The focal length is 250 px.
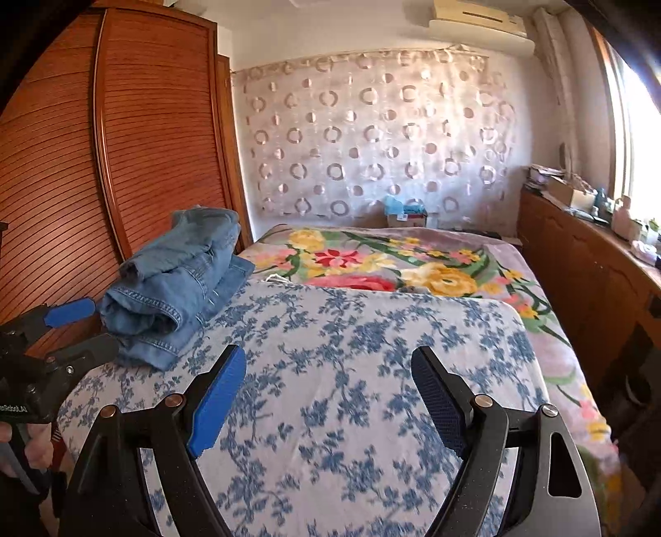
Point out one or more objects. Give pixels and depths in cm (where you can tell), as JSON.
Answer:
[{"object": "blue-flowered sheet", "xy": [351, 329], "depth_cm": 36.2}, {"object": "slatted wooden wardrobe", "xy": [103, 165]}, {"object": "bright floral blanket", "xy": [392, 264], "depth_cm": 110.5}]

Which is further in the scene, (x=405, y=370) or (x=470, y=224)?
(x=470, y=224)

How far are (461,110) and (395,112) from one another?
53.7 cm

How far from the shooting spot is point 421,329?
0.35 meters

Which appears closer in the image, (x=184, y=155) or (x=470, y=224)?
(x=184, y=155)

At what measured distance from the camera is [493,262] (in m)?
1.04

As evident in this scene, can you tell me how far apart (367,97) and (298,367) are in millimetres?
2047

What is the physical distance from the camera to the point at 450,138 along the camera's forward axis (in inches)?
62.51

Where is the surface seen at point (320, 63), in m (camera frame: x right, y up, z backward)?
(-0.061, 1.780, -1.513)

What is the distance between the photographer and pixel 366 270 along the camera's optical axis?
3.523ft

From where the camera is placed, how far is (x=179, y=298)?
11.50 inches

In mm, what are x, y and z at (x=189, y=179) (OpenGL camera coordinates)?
(-634, 474, -984)

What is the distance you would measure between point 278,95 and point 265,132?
368 millimetres

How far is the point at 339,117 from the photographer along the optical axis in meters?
1.74

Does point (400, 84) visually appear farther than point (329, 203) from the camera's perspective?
No

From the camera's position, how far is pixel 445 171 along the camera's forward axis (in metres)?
1.74

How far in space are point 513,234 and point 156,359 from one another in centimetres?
241.7

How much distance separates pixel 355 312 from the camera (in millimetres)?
394
